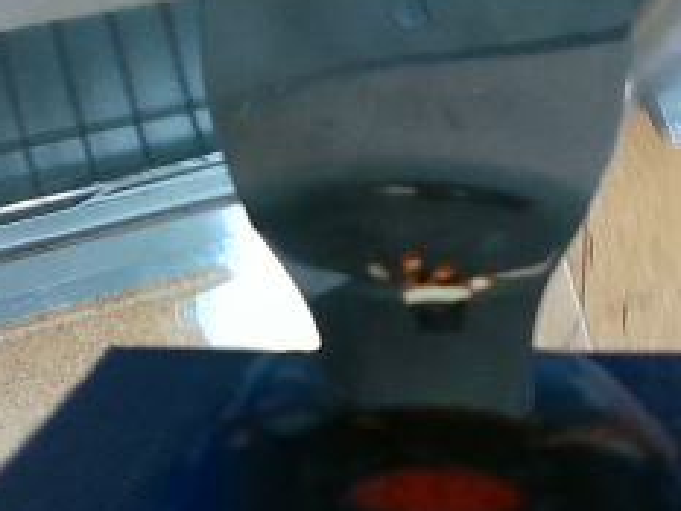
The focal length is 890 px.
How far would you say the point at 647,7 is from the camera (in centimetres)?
29.2

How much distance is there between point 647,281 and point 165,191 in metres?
0.262

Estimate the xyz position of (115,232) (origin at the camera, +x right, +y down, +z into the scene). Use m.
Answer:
(-0.086, -0.009, 0.340)

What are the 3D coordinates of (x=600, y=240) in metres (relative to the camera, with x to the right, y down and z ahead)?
(0.134, -0.007, 0.464)

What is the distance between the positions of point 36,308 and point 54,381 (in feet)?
0.238

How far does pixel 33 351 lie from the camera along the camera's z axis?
0.404 m

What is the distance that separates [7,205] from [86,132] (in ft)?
0.116

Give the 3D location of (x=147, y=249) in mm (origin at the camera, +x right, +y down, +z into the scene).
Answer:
(-76, -2, 350)

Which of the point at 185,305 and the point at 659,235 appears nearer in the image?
the point at 185,305

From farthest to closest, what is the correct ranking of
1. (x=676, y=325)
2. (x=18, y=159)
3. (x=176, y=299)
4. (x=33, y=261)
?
(x=676, y=325)
(x=176, y=299)
(x=33, y=261)
(x=18, y=159)

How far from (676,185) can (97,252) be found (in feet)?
0.993

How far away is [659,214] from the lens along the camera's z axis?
47.2 cm

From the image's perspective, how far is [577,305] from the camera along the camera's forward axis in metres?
0.457

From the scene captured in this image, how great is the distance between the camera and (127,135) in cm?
30.4

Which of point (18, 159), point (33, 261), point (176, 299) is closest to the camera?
point (18, 159)

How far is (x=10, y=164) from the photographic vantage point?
29.4 centimetres

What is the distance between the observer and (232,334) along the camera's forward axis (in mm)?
422

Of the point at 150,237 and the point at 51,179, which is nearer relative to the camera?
the point at 51,179

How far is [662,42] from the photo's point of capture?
30.9 cm

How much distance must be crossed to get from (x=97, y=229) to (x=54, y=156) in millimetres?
45

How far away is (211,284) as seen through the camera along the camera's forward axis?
16.65 inches

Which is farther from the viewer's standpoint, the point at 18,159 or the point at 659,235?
the point at 659,235

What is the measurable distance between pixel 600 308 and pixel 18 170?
0.295 meters
